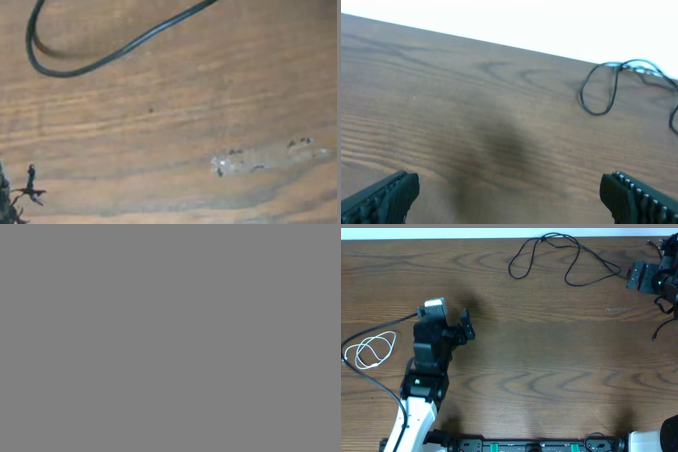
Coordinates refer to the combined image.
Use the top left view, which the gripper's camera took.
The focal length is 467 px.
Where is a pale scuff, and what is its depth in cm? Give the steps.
Position in the image: (263, 159)
Endpoints: (211, 167), (323, 146)
Span in the image = √((323 - 211)² + (167 - 146)²) = 114 px
True span ≈ 8.1 cm
Depth = focal length × true span / span in the image = 467 × 8.1 / 114 = 33.2 cm
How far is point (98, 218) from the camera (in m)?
0.330
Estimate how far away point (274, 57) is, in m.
0.347
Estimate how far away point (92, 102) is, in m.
0.354
